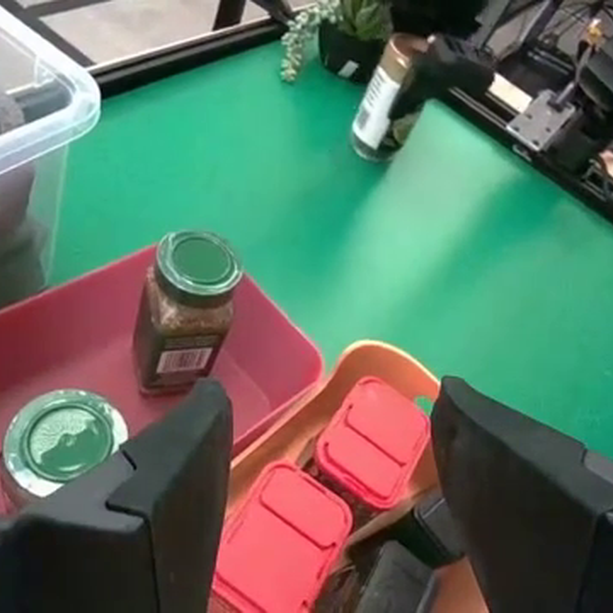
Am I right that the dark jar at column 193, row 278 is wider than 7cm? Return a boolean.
false
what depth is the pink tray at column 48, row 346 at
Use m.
About 0.319m from the camera.
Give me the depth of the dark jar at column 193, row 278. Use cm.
That's 27.3cm.
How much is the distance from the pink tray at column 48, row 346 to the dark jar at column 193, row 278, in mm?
That's roughly 108mm.
